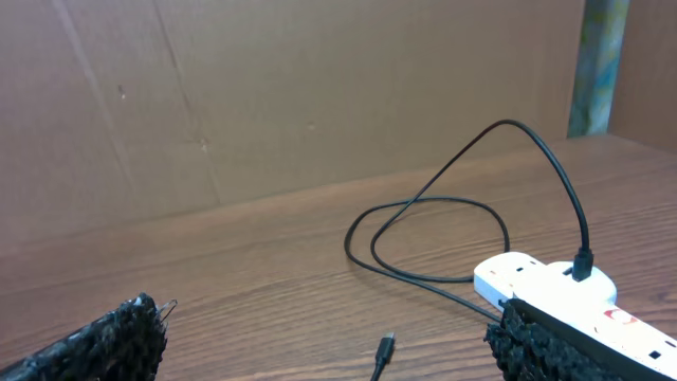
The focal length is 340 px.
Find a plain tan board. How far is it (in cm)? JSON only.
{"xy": [344, 89], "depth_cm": 58.1}
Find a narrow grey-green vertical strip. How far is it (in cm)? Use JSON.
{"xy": [605, 15], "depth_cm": 59.5}
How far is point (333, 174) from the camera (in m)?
0.638
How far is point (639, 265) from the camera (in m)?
0.332
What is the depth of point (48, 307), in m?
0.442
